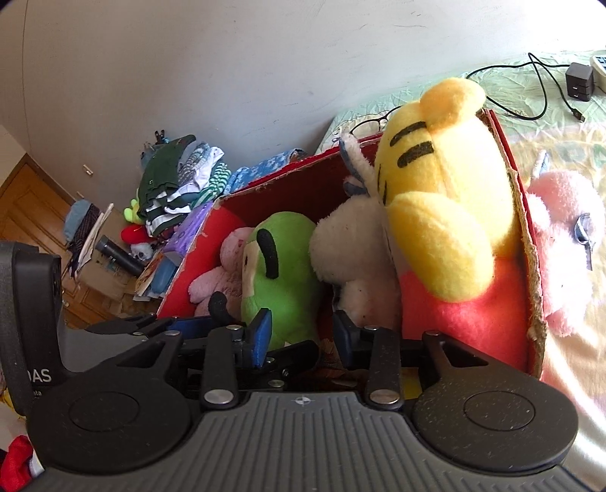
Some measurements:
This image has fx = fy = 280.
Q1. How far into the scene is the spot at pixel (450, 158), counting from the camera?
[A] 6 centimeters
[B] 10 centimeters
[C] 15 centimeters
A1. B

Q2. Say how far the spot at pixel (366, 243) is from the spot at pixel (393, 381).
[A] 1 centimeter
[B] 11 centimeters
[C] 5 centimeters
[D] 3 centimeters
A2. B

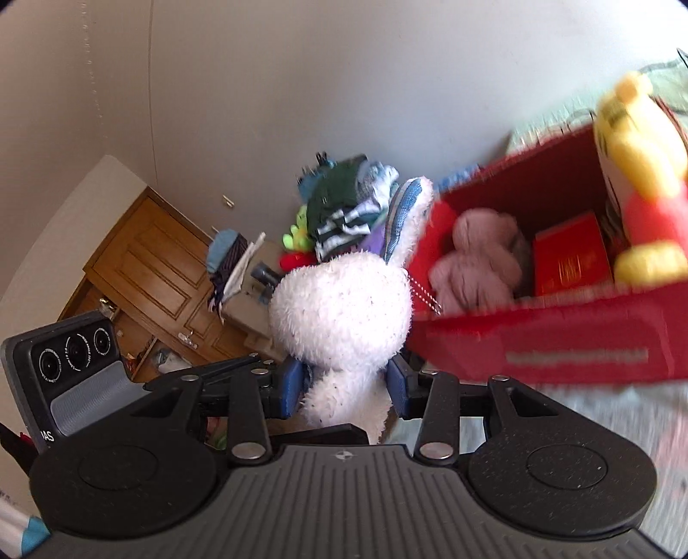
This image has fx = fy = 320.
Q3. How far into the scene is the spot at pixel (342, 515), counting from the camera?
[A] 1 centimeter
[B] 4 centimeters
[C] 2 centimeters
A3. B

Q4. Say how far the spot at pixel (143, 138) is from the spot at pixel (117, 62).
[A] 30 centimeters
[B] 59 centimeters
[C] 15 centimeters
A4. B

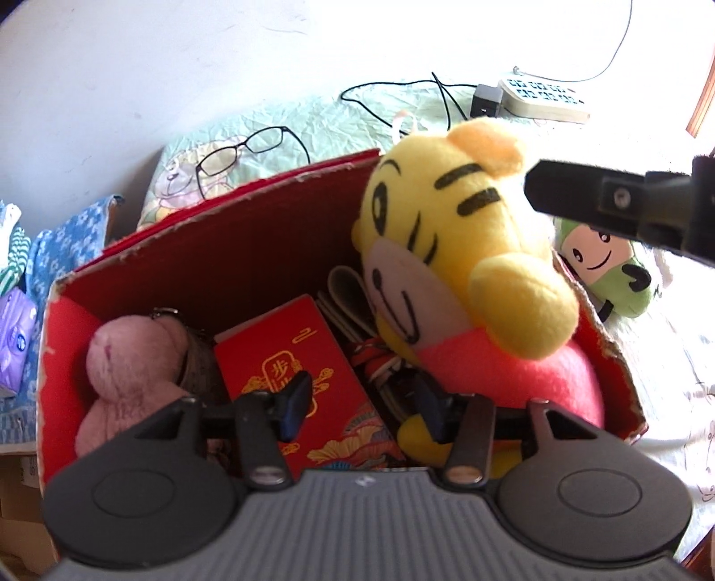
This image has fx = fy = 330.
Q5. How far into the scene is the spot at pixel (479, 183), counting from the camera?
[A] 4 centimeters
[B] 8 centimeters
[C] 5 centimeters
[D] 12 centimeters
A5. D

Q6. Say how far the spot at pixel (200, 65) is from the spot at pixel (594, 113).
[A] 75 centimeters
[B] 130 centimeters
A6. A

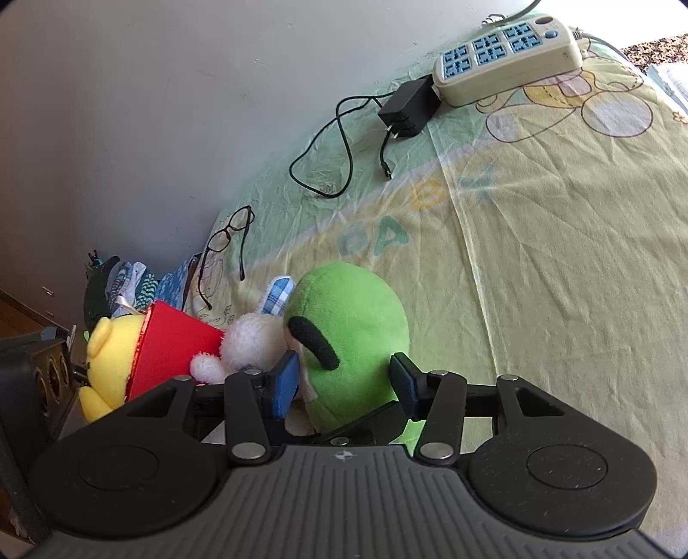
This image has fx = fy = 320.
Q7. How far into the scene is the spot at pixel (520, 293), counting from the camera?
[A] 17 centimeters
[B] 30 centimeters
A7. A

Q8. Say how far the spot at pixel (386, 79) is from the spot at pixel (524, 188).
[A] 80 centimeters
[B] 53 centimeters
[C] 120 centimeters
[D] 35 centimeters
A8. D

